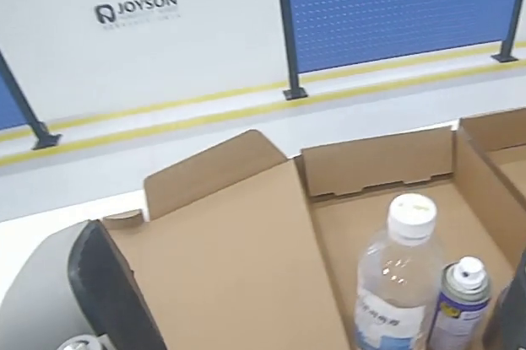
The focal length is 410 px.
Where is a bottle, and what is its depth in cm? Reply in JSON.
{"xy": [403, 262], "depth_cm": 28.2}
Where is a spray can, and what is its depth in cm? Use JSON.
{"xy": [466, 283], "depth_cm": 31.4}
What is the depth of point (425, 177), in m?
0.551
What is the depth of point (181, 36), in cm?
216.4
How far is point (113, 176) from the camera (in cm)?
196.9
